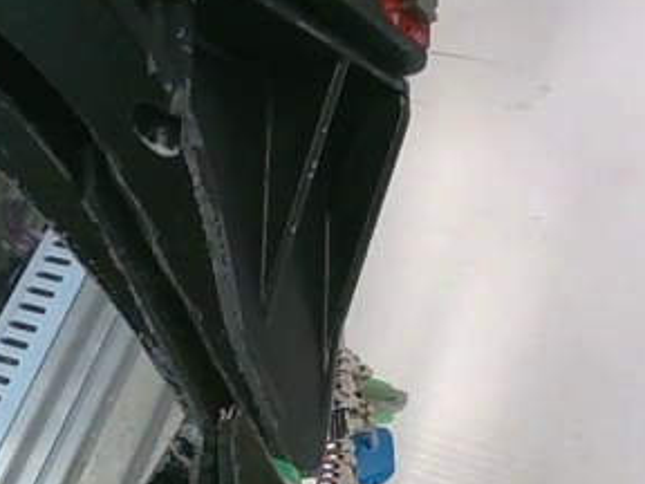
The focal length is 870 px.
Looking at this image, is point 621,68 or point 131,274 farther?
point 621,68

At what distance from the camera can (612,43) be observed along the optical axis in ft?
1.830

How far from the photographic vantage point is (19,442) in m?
0.435

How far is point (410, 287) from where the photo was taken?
0.472 metres

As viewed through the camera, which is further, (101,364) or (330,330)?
(101,364)

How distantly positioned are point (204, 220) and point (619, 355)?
35.2cm

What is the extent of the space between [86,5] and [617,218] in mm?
421

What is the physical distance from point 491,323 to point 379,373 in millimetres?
64

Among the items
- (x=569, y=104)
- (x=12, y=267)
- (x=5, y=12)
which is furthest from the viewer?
(x=569, y=104)

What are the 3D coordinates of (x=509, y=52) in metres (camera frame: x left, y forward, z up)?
(-0.112, 0.559, 0.113)

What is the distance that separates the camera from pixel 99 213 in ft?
0.486

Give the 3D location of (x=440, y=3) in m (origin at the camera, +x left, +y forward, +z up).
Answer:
(-0.073, 0.586, 0.151)

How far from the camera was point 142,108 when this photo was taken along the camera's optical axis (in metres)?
0.129

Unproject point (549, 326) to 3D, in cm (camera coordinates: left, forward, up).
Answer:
(-11.4, 45.5, -4.4)

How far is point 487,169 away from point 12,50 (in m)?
0.402

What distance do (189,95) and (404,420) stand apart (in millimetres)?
327

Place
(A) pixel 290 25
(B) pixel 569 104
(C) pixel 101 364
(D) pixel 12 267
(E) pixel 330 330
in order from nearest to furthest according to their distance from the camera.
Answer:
1. (A) pixel 290 25
2. (E) pixel 330 330
3. (C) pixel 101 364
4. (D) pixel 12 267
5. (B) pixel 569 104

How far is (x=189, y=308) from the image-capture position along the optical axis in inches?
5.93

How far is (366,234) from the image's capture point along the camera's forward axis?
0.180m

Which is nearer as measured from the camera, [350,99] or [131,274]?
[131,274]

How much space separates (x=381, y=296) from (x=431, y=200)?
0.068m

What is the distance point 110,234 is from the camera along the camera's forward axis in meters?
0.150

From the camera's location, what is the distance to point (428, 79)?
551 millimetres
